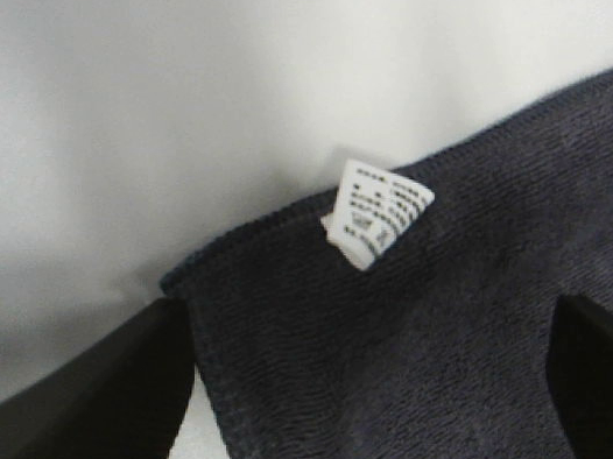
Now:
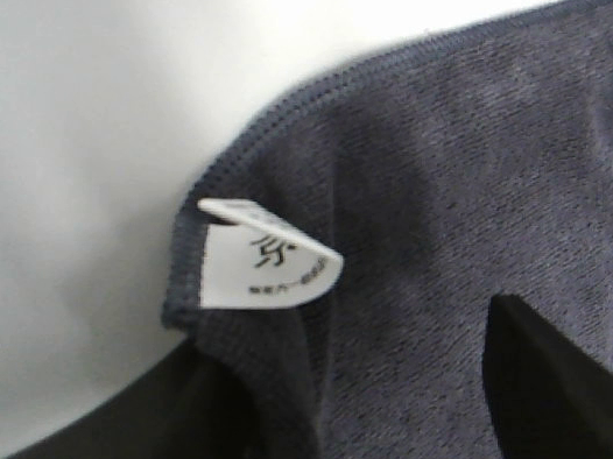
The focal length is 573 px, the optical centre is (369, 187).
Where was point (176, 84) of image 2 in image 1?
[432, 90]
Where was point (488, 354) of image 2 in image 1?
on the gripper
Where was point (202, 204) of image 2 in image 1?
moved
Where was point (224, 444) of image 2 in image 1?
on the gripper
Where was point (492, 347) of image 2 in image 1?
on the gripper
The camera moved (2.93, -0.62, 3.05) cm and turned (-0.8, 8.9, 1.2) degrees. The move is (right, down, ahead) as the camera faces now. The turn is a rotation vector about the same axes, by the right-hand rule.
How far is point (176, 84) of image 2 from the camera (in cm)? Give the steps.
In image 1: (432, 90)
Lens distortion: small
Corrected for the turn = (432, 90) rotated by (0.8, -8.9, -1.2) degrees = (341, 82)
Shift in x = 341 - 176 = 165 px
Pixels from centre = 341 - 369 = -28 px
Depth = (focal length · move right - pixels from centre · move ahead) / shift = (573 · 2.93 - (-28) · 3.05) / 165 = (1678.89 - (-85.4)) / 165 = 1764.29 / 165 = 10.7 cm
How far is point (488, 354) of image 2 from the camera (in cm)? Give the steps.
In image 1: it moves with the camera, so can't triangulate
Depth ≈ 11.7 cm
